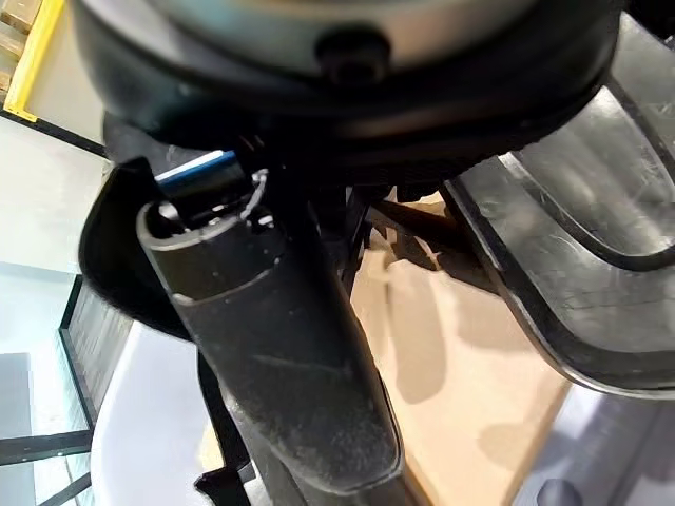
[INFO] point (386,482) depth value: 0.08 m
[INFO] point (171,260) depth value: 0.05 m
[INFO] point (463,450) depth value: 0.19 m
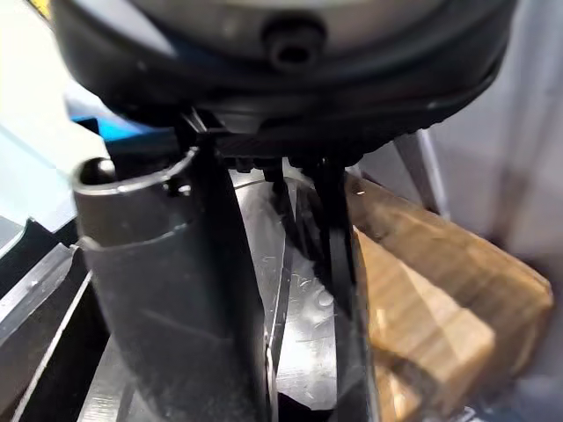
[INFO] point (152,97) depth value: 0.05 m
[INFO] point (92,337) depth value: 0.10 m
[INFO] point (228,316) depth value: 0.06 m
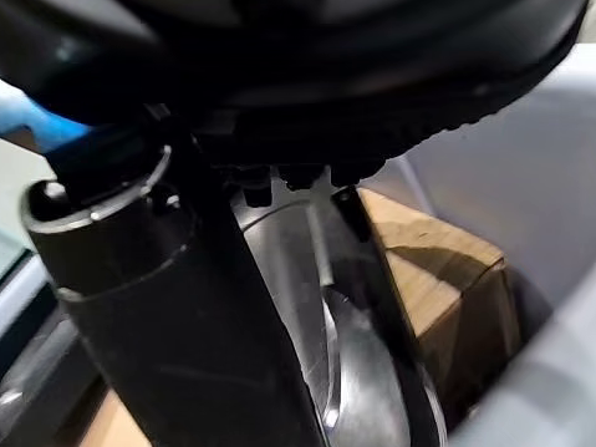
[INFO] point (434,249) depth value: 0.25 m
[INFO] point (274,427) depth value: 0.07 m
[INFO] point (116,321) depth value: 0.06 m
